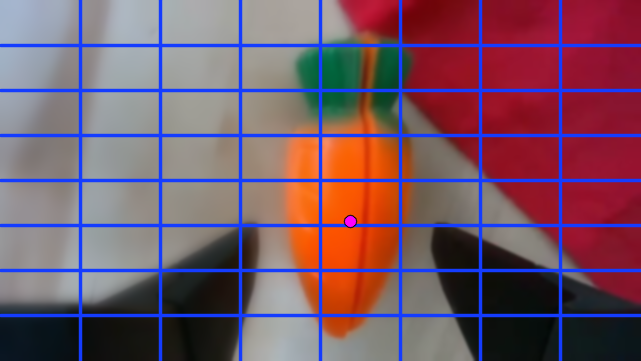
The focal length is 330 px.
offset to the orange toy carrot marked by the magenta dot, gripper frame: Left: 0 centimetres, up: 2 centimetres and back: 2 centimetres.
